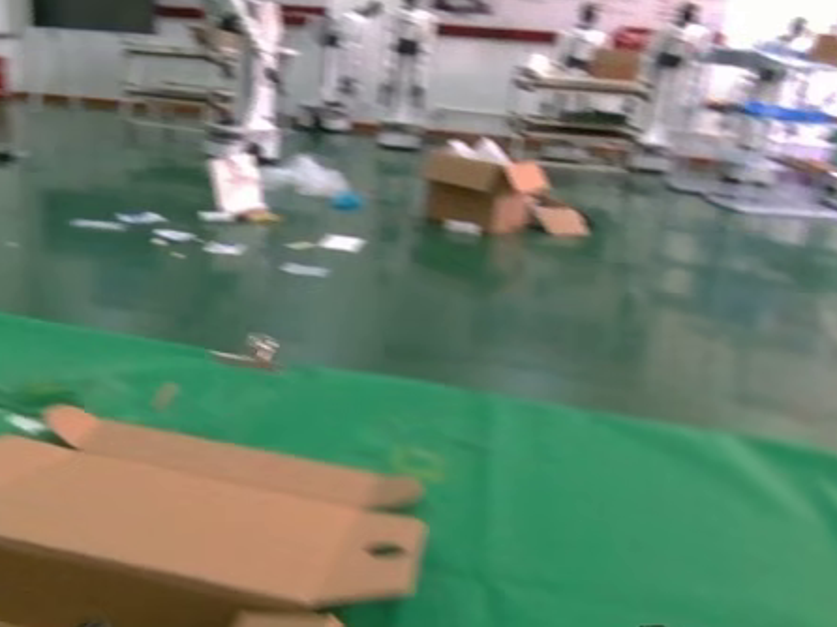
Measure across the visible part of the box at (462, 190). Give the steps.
Real span: about 57.9 cm
Edges: (426, 186), (528, 200)
Apparent span = sqrt((528 - 426)^2 + (200 - 186)^2) = 103 px
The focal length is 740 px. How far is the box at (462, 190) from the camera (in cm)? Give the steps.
Depth = focal length * real span / apparent span = 740 * 57.9 / 103 = 416.0 cm
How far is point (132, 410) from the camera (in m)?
0.647
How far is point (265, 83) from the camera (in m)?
5.098
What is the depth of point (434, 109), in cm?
595.1
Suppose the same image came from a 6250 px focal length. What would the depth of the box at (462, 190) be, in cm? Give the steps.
Depth = focal length * real span / apparent span = 6250 * 57.9 / 103 = 3513.3 cm
